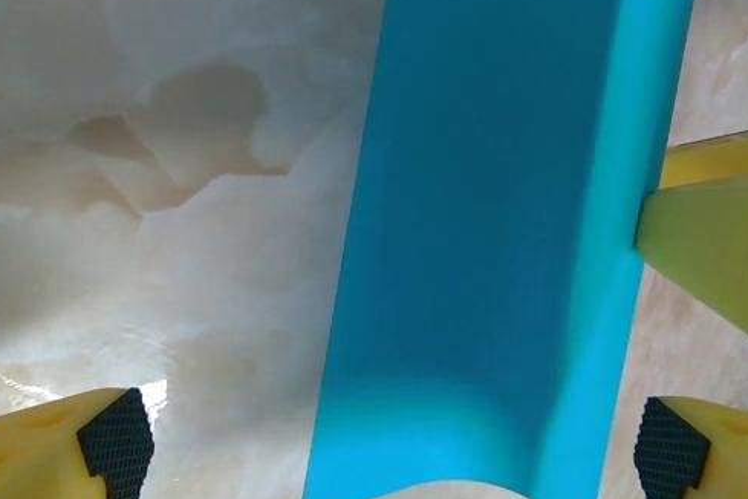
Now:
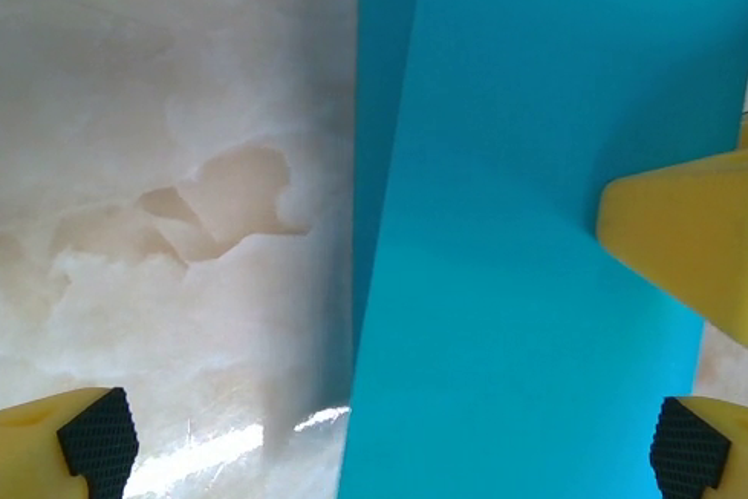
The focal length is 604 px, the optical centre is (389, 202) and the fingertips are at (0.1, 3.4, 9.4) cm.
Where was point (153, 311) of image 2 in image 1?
[99, 275]
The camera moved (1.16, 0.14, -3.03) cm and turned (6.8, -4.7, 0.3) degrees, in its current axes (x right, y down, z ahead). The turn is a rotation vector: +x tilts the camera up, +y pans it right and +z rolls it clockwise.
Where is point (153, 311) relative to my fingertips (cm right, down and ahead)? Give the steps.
Same point in image 1: (99, 275)
Lens distortion: small
Corrected for the turn = (99, 275) rotated by (-6.8, 4.7, -0.3) degrees = (153, 347)
Parallax in y = 347 − 311 = 36 px
Pixels from centre = 347 − 202 = 145 px
Depth = (focal length × move down − pixels from centre × move ahead) / parallax = (604 × 0.14 − 145 × (-3.03)) / 36 = (84.56 − (-439.35)) / 36 = 523.91 / 36 = 14.6 cm
Right of the camera = (x − centre x) × depth / focal length = (153 − 389) × 14.6 / 604 = -5.7 cm
Down from the camera = (y − centre y) × depth / focal length = (311 − 202) × 14.6 / 604 = 2.6 cm
From the fingertips = (right, down, depth) − fingertips = (-5.7, 2.6, 14.6) − (0.1, 3.4, 9.4) = (-5.8, -0.8, 5.2) cm
Between the fingers? no
